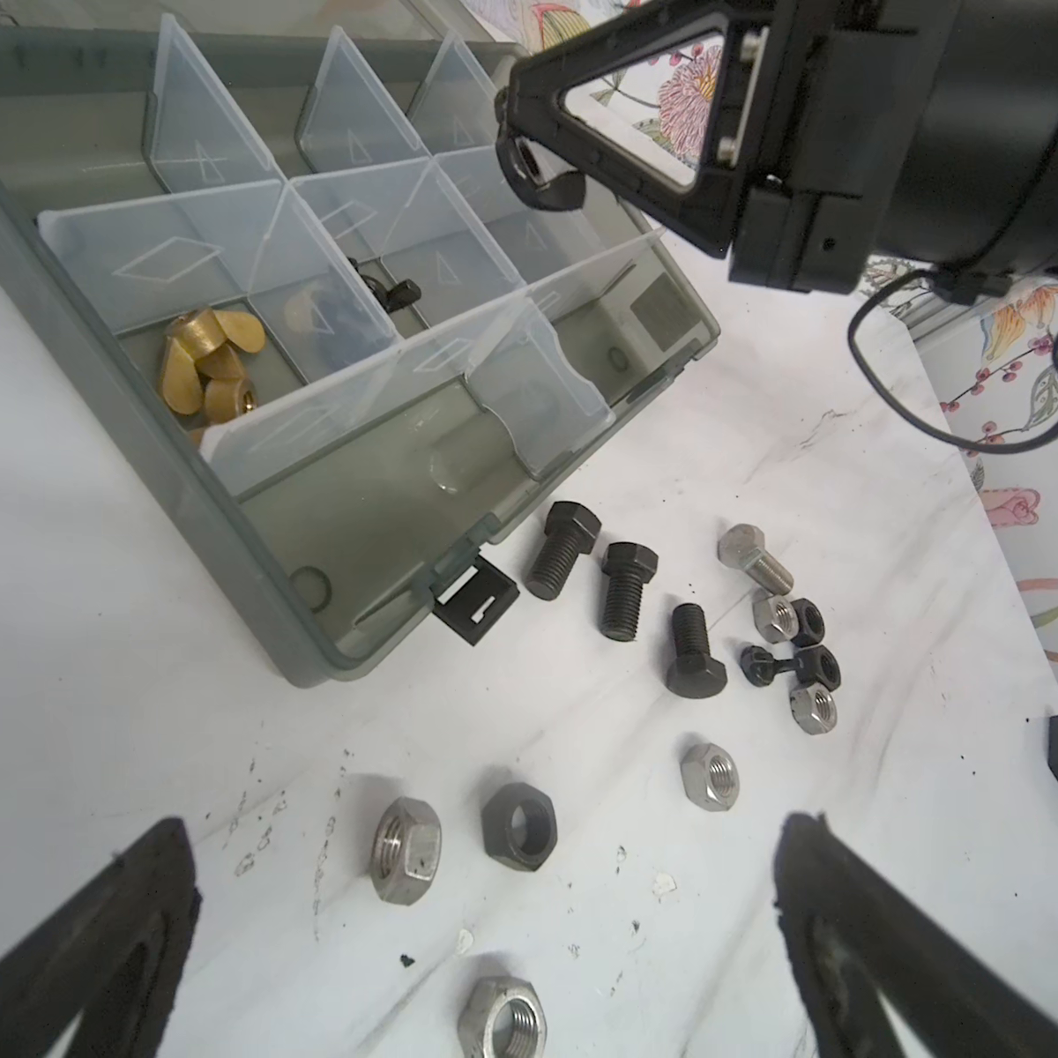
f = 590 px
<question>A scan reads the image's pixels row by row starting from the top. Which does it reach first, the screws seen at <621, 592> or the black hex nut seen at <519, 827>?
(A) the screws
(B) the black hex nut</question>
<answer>A</answer>
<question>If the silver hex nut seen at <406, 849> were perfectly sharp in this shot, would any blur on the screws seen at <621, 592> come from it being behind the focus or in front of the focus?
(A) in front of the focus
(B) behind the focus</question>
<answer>B</answer>
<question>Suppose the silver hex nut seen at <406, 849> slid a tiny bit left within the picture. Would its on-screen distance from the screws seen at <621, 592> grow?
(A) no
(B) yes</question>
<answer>B</answer>
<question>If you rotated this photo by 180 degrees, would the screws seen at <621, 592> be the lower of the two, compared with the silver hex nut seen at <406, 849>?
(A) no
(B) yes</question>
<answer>B</answer>
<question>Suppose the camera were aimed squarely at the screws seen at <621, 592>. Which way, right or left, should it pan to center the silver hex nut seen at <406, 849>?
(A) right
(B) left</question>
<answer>B</answer>
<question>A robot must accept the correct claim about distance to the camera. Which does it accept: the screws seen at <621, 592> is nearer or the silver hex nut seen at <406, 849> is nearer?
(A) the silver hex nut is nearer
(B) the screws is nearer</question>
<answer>A</answer>
